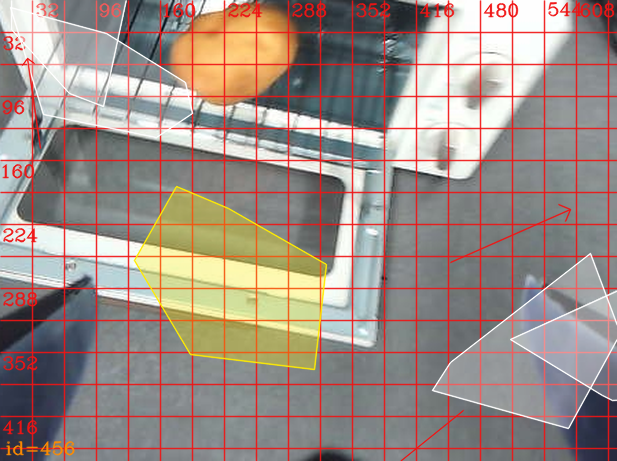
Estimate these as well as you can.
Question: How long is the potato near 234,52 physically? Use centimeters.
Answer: 9.0

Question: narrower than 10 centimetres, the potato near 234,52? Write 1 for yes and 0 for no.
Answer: 1

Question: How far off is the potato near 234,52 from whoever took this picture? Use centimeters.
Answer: 40.5

